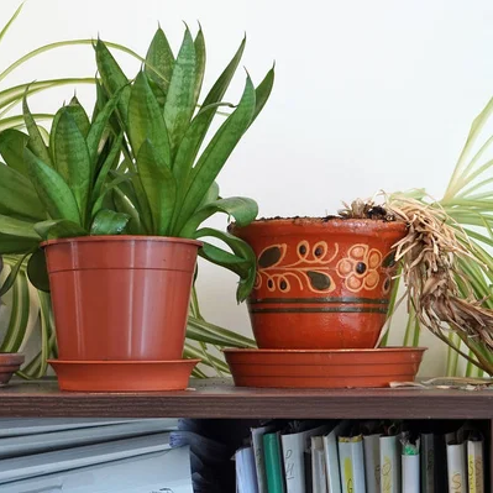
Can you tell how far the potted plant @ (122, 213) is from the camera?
Depth: 1.11 meters.
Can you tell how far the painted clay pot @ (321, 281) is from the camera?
Depth: 1.11 meters.
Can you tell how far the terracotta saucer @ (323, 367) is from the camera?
Depth: 1.08 meters.
